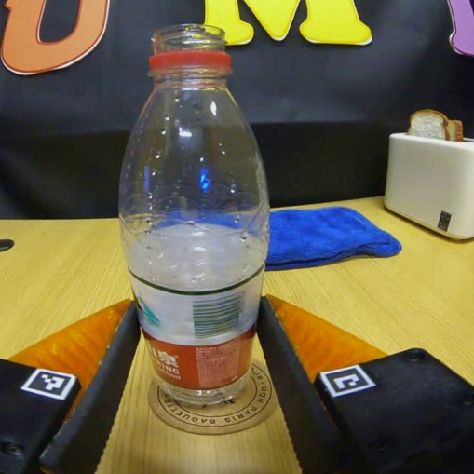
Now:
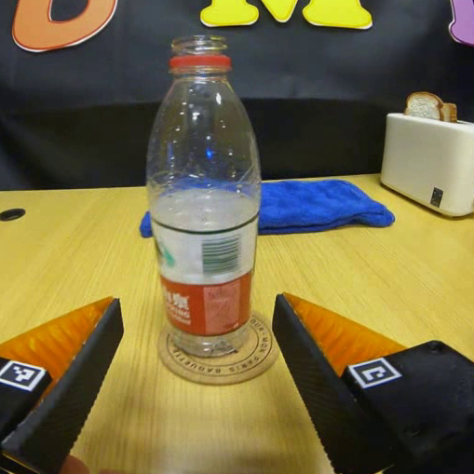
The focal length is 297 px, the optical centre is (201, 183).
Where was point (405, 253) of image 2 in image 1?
[412, 284]
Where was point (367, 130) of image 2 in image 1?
[369, 153]
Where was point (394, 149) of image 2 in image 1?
[398, 172]
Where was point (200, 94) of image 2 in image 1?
moved
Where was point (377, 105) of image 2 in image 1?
[379, 126]
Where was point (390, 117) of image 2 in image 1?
[393, 138]
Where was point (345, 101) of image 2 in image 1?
[344, 123]
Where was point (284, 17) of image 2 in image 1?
[280, 34]
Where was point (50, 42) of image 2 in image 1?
[39, 64]
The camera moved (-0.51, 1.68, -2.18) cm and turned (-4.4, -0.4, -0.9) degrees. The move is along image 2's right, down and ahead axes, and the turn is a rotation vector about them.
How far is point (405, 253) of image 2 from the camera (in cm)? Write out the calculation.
Same point in image 1: (412, 284)
Lens distortion: too large to triangulate
Depth by eye ≈ 26.6 cm
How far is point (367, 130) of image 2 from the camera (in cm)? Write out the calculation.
Same point in image 1: (369, 153)
Lens distortion: too large to triangulate
Depth by eye ≈ 48.6 cm
